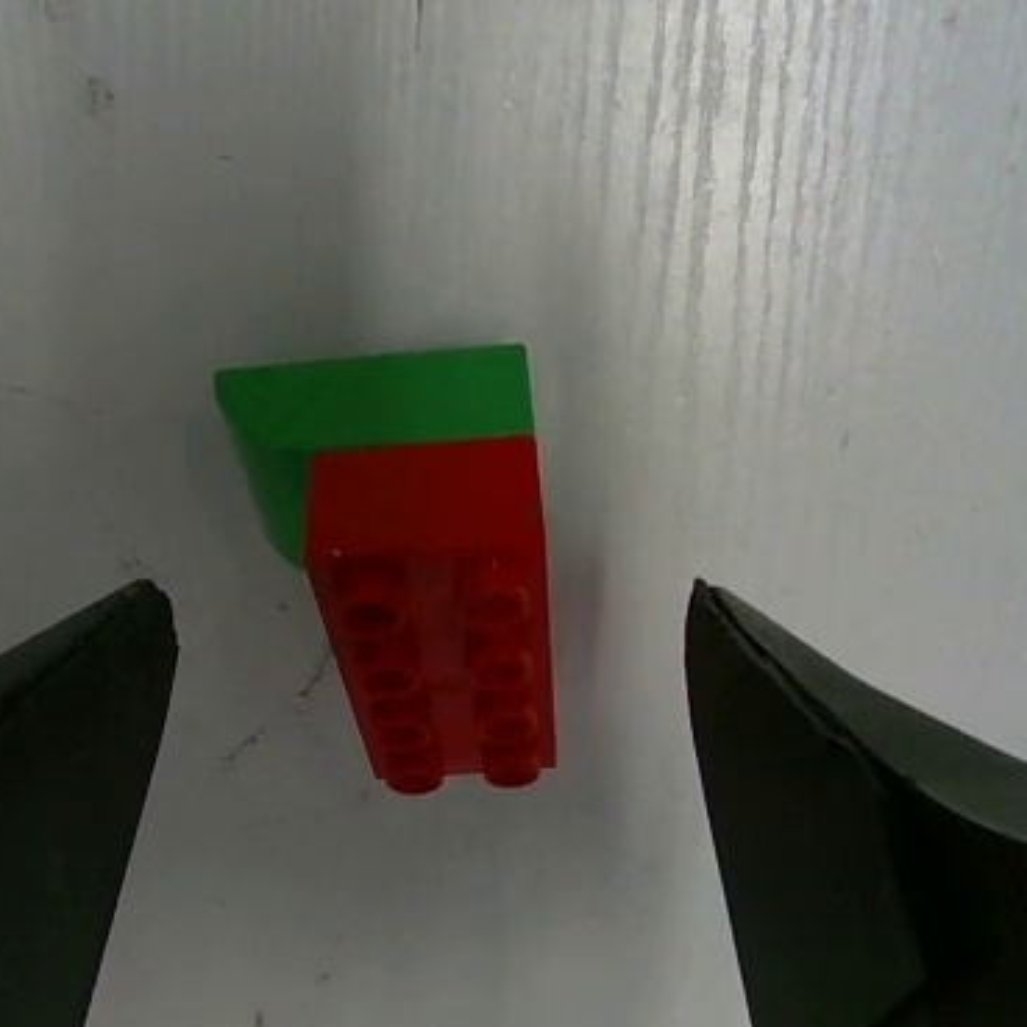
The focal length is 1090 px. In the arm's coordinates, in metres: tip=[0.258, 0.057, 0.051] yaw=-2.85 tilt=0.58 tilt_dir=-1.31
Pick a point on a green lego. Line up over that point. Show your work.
Green lego: at (299, 410)
Spot straight below the gripper: (425, 605)
Offset right in the picture ≈ -0.019 m
Offset up in the picture ≈ 0.023 m
Picture right, in the arm's axes = (cos(yaw), sin(yaw)) = (cos(-2.85), sin(-2.85)) = (-0.958, -0.287)
Picture up, in the arm's axes = (-sin(yaw), cos(yaw)) = (0.287, -0.958)
Move = offset right × picture right + offset up × picture up = -0.019 × (-0.958, -0.287) + 0.023 × (0.287, -0.958) = (0.025, -0.017) m
Goal = tip + move = (0.258, 0.057) + (0.025, -0.017) = (0.283, 0.040) m
Length of the move = √(0.025² + (-0.017)²) = 0.030 m
Lined up before the move (within 0.02 m)? 0.030 ≥ 0.02, so no
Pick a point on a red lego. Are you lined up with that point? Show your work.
Red lego: at (424, 535)
Spot straight below the gripper: (425, 605)
Offset right in the picture ≈ 0.000 m
Offset up in the picture ≈ 0.011 m
Picture right, in the arm's axes = (cos(yaw), sin(yaw)) = (cos(-2.85), sin(-2.85)) = (-0.958, -0.287)
Picture up, in the arm's axes = (-sin(yaw), cos(yaw)) = (0.287, -0.958)
Move = offset right × picture right + offset up × picture up = 0.000 × (-0.958, -0.287) + 0.011 × (0.287, -0.958) = (0.003, -0.011) m
Goal = tip + move = (0.258, 0.057) + (0.003, -0.011) = (0.261, 0.046) m
Length of the move = √(0.003² + (-0.011)²) = 0.011 m
Lined up (within 0.02 m)? 0.011 < 0.02, so yes
